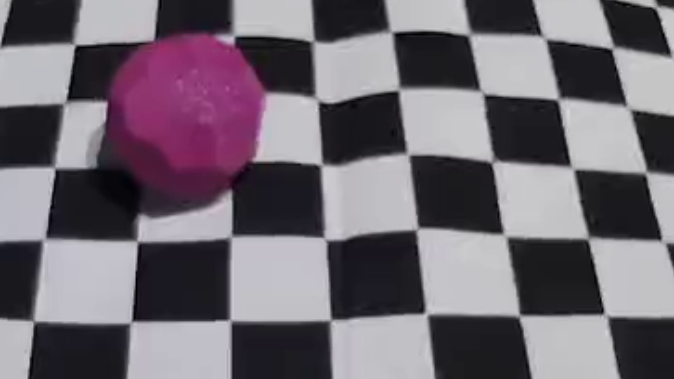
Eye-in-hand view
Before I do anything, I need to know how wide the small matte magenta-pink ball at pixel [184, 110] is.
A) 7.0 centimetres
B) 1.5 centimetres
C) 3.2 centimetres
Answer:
C
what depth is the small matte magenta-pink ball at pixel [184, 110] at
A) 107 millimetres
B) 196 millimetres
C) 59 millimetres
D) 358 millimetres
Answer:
B
